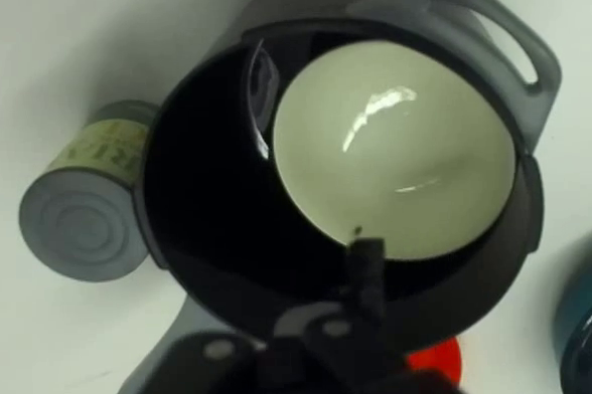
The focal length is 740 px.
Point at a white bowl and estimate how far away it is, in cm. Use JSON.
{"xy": [393, 139], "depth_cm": 26.4}
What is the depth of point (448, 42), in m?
0.186
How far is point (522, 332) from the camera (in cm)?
34.1
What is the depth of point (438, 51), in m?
0.185
